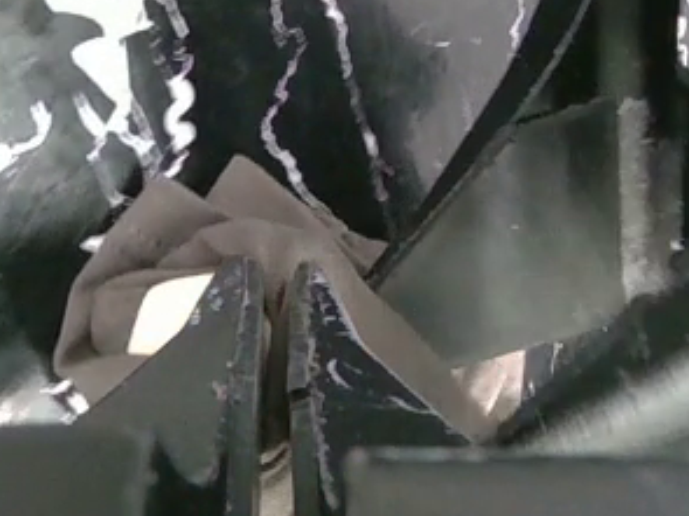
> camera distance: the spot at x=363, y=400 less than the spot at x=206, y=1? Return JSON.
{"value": true}
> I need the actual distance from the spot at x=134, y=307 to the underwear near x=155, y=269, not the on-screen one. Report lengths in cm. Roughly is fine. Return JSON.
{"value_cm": 1}
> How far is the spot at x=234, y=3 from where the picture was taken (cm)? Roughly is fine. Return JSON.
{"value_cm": 18}
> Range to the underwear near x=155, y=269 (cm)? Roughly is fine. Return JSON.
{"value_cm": 17}
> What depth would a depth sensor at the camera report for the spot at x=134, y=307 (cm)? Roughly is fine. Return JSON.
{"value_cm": 17}
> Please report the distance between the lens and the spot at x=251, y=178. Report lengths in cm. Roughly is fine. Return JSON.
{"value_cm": 18}
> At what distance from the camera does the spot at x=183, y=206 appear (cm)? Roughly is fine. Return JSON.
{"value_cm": 18}
